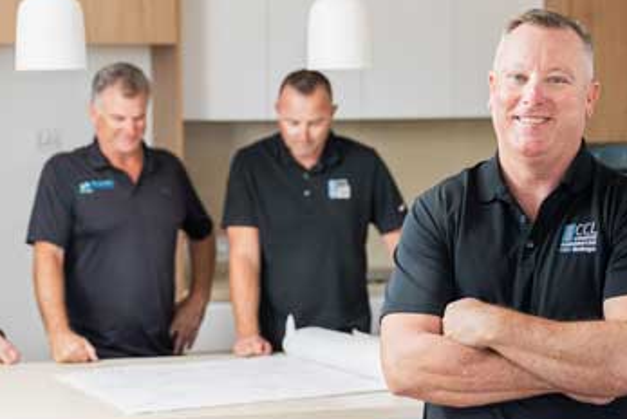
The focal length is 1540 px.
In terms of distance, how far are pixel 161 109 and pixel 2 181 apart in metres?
0.75

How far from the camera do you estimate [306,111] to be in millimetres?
4232

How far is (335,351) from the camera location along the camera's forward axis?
141 inches

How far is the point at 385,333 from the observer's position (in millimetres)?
2522

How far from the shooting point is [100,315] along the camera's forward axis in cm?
430

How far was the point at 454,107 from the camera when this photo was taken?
659cm

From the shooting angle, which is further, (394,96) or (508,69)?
(394,96)

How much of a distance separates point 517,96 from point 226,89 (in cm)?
399

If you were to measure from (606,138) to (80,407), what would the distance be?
3.89 m

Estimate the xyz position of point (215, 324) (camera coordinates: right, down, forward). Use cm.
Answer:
(-39, 46, 613)

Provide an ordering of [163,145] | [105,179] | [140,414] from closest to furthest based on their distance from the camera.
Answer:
[140,414], [105,179], [163,145]

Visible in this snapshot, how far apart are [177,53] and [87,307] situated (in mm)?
2080

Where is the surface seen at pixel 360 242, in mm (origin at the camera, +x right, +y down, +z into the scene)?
(136, 97, 4486)

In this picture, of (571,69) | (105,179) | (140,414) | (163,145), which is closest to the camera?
(571,69)

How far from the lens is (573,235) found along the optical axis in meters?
2.41

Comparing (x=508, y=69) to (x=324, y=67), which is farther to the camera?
(x=324, y=67)

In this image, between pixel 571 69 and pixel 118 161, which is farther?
pixel 118 161

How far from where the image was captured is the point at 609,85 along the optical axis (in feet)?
21.5

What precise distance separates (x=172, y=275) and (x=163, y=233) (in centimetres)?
13

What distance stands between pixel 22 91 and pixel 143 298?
2494 millimetres

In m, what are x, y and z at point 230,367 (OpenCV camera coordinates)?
(-0.20, 0.37, 3.62)

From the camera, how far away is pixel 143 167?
4.31m

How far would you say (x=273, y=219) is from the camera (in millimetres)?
4384
